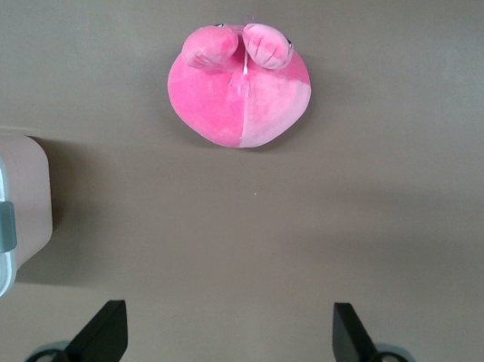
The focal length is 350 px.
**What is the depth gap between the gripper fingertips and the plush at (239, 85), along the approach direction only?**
24.5cm.

